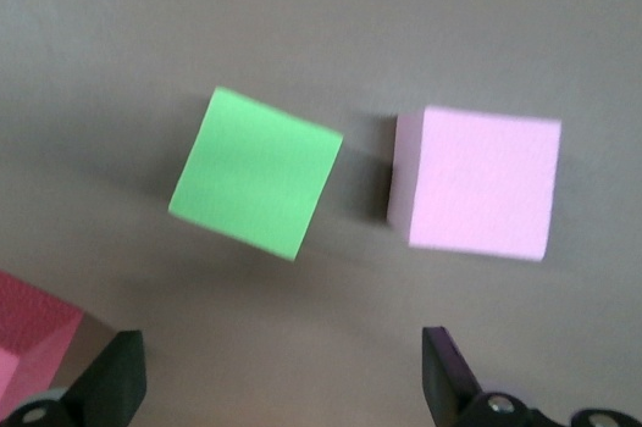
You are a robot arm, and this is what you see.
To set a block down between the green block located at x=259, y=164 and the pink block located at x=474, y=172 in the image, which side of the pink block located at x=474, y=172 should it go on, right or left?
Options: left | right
left
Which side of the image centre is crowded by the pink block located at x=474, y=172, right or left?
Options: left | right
right
